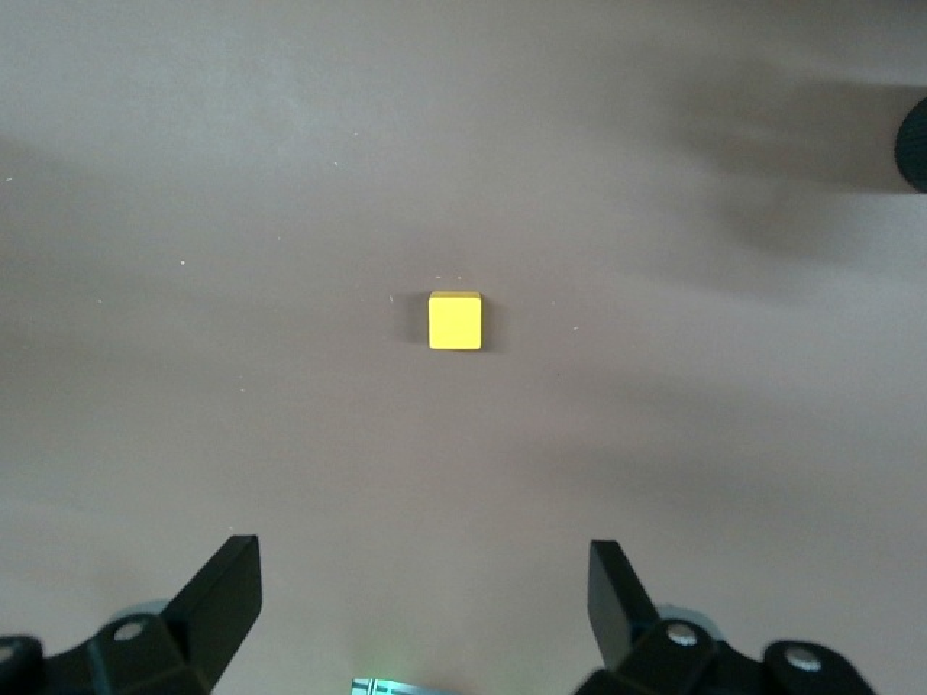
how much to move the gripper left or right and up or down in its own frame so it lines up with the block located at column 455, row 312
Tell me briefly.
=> Go 0.1 in to the right and 2.1 in up.
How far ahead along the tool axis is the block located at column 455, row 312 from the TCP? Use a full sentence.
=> The approach depth from the fingertips to the block located at column 455, row 312 is about 14.8 in.
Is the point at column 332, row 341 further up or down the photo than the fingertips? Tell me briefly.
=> In the photo, the point at column 332, row 341 appears further up.
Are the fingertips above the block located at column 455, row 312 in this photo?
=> No.
